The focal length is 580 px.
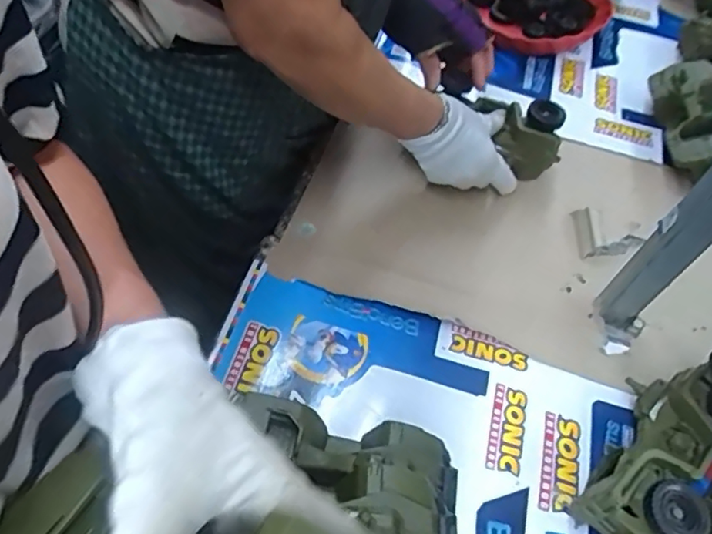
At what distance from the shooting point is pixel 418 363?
0.564 meters

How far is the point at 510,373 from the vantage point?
1.849ft

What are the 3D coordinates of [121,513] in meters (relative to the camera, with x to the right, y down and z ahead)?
(-0.092, 0.097, 0.233)

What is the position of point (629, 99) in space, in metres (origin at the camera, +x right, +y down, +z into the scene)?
(0.384, -0.236, 0.796)

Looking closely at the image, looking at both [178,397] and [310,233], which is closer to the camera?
[178,397]

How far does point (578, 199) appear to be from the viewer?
67.9 cm

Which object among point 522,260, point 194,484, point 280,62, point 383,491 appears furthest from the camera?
point 522,260

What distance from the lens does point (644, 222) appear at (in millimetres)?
651

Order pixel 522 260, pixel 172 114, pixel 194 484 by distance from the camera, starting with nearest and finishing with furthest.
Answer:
pixel 194 484 → pixel 172 114 → pixel 522 260

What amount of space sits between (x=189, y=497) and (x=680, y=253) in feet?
1.466

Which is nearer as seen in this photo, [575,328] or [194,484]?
[194,484]

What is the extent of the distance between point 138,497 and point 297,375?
311 mm

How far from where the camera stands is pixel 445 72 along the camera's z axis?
26.16 inches

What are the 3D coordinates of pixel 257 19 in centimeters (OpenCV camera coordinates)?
(-6.9, -17.4, 39.3)

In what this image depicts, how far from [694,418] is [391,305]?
0.909 ft

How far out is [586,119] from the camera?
77.5 cm

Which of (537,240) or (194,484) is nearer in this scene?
(194,484)

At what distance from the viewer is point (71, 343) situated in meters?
0.275

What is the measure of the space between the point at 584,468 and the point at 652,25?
2.386 feet

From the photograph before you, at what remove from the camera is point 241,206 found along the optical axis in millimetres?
653

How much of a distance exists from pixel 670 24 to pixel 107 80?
0.843 metres

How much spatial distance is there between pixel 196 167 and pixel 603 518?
47.1 centimetres

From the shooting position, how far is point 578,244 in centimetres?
65.6
